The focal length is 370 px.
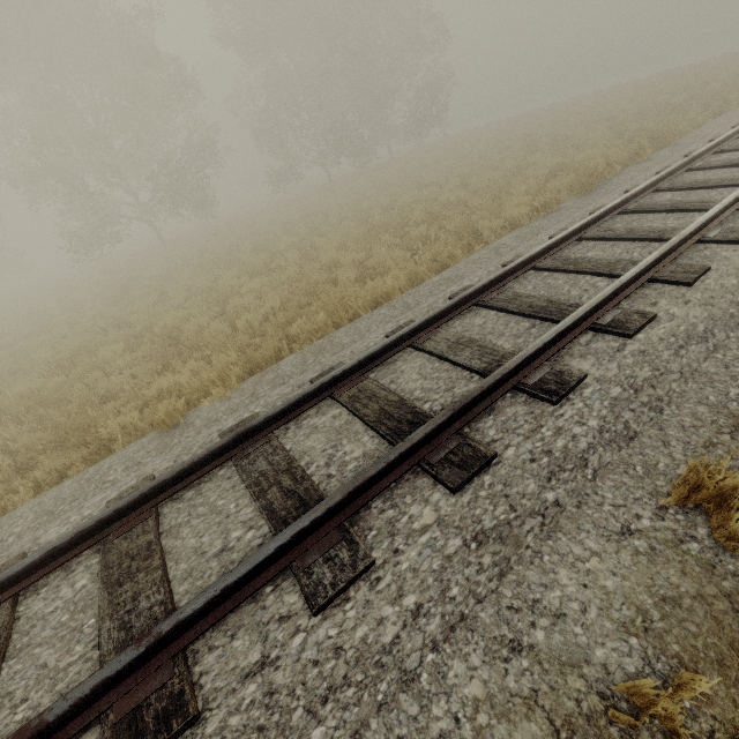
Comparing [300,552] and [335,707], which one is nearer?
[335,707]

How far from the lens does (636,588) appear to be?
207 centimetres

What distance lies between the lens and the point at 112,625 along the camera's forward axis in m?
2.57

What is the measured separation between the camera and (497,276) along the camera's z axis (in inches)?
205

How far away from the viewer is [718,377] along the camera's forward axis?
10.3ft

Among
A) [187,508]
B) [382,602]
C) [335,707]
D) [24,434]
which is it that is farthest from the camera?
[24,434]

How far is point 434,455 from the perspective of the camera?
301 centimetres

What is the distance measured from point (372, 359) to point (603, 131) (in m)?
17.2

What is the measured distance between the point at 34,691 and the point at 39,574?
104 cm

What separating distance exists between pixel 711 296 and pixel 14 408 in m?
11.6

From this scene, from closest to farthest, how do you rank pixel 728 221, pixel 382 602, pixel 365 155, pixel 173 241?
1. pixel 382 602
2. pixel 728 221
3. pixel 173 241
4. pixel 365 155

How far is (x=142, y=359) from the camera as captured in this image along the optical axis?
8195 mm

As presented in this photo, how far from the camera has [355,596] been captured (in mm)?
2318

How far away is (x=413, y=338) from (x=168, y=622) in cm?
360

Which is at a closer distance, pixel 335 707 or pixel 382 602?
pixel 335 707

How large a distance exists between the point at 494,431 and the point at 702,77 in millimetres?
29171

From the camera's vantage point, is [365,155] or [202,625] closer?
[202,625]

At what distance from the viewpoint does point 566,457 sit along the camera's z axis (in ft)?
9.13

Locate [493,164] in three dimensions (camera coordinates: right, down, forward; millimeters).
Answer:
(5328, -8797, 15859)

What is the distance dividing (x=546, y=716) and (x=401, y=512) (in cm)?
129

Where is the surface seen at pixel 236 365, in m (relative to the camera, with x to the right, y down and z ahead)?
(-2.32, -0.07, 6.43)

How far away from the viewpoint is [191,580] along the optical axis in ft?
9.07

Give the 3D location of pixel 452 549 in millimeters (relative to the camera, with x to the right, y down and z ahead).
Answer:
(542, 1180, 2428)
